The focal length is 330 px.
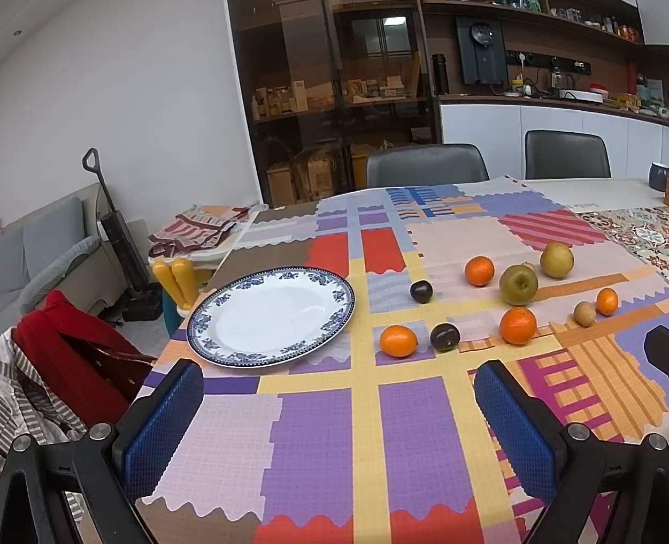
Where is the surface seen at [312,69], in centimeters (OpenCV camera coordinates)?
(-10.4, -90.6, 127.8)

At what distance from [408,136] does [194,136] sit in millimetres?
1164

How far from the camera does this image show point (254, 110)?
1.34 metres

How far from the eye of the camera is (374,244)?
1.859 ft

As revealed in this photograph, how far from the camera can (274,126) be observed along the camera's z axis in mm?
1425

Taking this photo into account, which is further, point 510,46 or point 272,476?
point 510,46

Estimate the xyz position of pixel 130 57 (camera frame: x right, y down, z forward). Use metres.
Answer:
(-1.226, -1.274, 1.371)

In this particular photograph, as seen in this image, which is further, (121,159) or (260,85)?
(121,159)

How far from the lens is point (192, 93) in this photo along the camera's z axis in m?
1.51

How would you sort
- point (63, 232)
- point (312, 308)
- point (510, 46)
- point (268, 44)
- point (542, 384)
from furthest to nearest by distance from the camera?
point (63, 232) > point (510, 46) > point (268, 44) > point (312, 308) > point (542, 384)

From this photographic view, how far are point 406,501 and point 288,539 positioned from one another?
0.285ft

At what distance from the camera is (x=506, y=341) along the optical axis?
0.31 metres

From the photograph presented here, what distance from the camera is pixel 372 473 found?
21.2cm

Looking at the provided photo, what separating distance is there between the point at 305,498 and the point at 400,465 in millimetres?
76

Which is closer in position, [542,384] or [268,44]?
[542,384]

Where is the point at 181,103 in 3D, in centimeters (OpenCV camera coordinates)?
(-86.8, -94.6, 153.2)

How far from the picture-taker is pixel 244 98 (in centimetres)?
127.9

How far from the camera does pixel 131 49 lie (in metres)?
1.35

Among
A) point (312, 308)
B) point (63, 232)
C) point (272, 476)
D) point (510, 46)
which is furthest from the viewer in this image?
point (63, 232)

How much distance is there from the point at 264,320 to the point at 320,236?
0.895 ft

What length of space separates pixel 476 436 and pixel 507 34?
6.583ft

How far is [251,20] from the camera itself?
113.7cm

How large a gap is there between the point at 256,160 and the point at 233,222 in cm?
32.2
